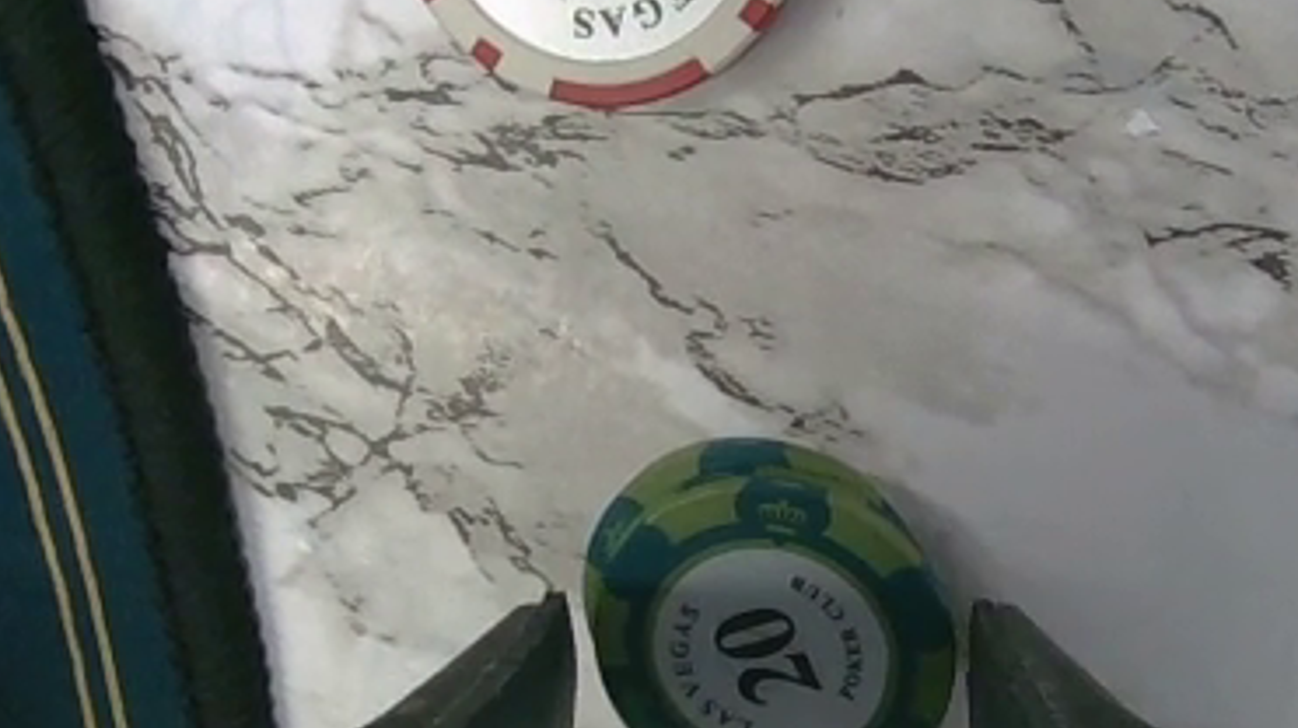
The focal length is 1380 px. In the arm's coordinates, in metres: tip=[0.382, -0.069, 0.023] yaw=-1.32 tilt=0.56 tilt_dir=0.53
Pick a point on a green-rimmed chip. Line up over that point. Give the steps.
Green-rimmed chip: at (778, 642)
Going straight down, the gripper lands at: (769, 637)
Error right in the image ≈ 0.002 m
Error up in the image ≈ 0.001 m
Image right, in the arm's axes = (cos(yaw), sin(yaw)) = (cos(-1.32), sin(-1.32)) = (0.248, -0.969)
Image up, in the arm's axes = (-sin(yaw), cos(yaw)) = (0.969, 0.248)
Move = error right · image right + error up · image up = 0.002 · (0.248, -0.969) + 0.001 · (0.969, 0.248) = (0.001, -0.002) m
Goal = tip + move = (0.382, -0.069) + (0.001, -0.002) = (0.383, -0.071) m
Distance to move = √(0.001² + (-0.002)²) = 0.002 m
Lined up to begin with (within 0.02 m)? 0.002 < 0.02, so yes
